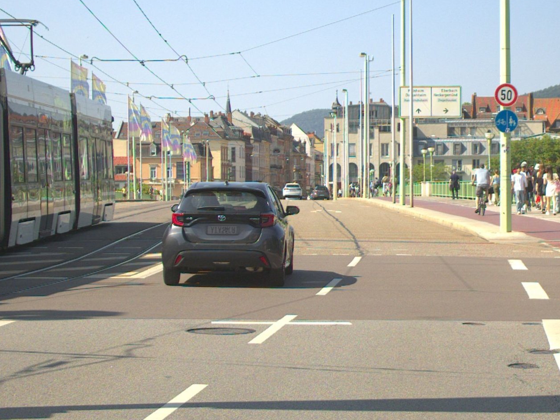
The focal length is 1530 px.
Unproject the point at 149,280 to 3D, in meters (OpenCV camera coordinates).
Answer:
(-1.91, 1.02, 22.41)

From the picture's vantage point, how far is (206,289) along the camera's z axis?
67.8ft

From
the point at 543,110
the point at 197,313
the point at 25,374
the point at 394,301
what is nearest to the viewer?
the point at 25,374

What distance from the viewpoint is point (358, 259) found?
91.7 ft

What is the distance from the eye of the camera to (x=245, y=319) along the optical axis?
16.6m

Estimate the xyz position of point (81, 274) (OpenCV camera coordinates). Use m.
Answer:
(-3.04, 0.99, 23.49)

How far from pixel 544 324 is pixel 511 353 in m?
2.69

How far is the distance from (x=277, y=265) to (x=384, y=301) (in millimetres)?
2226

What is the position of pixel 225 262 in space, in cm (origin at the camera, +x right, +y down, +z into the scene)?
(-75, 71, 2083)

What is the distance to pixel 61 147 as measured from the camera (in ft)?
113

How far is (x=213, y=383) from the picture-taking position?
1147cm

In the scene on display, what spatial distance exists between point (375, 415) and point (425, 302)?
362 inches

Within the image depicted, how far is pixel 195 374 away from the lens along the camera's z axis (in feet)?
39.2

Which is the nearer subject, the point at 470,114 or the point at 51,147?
the point at 51,147

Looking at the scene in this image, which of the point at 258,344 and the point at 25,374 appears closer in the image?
the point at 25,374

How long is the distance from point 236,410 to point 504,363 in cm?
360

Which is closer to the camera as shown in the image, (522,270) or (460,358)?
(460,358)

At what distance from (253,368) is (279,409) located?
2.29 m

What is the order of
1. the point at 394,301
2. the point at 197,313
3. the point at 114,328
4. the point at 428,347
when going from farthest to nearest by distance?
the point at 394,301 → the point at 197,313 → the point at 114,328 → the point at 428,347

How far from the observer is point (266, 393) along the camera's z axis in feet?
36.1

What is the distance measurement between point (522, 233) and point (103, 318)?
22.9 meters

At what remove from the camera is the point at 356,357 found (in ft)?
43.9

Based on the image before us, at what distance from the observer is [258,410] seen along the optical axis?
1020 centimetres
